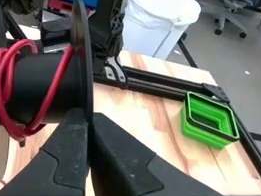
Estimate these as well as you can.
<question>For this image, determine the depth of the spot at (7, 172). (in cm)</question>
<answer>Around 49.7 cm</answer>
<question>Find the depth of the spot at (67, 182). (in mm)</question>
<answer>Around 62 mm</answer>
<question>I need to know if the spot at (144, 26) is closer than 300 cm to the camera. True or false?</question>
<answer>True</answer>
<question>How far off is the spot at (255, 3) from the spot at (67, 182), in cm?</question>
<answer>Around 387.6 cm</answer>
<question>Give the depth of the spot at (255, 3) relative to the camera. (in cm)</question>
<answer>Around 359.0 cm</answer>
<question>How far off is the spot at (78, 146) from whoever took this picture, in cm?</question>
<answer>Around 7.8 cm</answer>
